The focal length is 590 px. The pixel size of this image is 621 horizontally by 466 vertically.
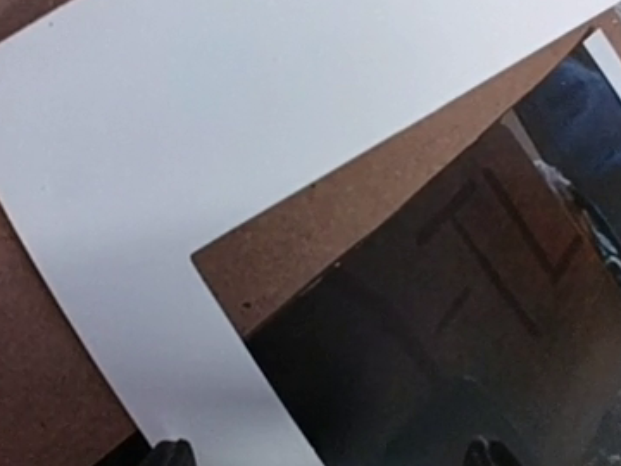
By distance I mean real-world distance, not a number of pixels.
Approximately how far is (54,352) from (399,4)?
0.404 ft

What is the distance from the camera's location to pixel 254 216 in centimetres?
12.3

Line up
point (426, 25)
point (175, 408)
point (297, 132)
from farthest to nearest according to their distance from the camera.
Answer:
point (426, 25), point (297, 132), point (175, 408)

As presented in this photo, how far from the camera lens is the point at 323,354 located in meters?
0.12

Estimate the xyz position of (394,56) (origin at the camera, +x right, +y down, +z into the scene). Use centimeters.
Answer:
(2.2, -4.7, 15.0)

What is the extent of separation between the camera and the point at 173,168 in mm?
118

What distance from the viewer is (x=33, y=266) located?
10.0 cm

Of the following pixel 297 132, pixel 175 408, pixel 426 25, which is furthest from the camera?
pixel 426 25

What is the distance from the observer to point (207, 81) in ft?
0.41

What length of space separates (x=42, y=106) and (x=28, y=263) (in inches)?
1.25

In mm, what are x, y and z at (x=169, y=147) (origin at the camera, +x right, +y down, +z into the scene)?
(-29, -17, 118)

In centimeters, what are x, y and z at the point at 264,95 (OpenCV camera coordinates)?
(-1.0, -3.1, 13.0)

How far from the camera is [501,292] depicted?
14.9 centimetres

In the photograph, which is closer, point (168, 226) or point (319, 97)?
point (168, 226)

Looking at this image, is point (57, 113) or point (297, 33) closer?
point (57, 113)

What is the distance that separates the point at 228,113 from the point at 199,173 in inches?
0.62

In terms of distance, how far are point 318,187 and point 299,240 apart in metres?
0.01

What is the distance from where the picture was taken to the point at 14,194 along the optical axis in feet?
0.33

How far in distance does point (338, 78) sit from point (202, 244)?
2.15 inches

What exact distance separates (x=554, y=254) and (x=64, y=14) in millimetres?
144

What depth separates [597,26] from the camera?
213 mm

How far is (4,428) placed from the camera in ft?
0.29
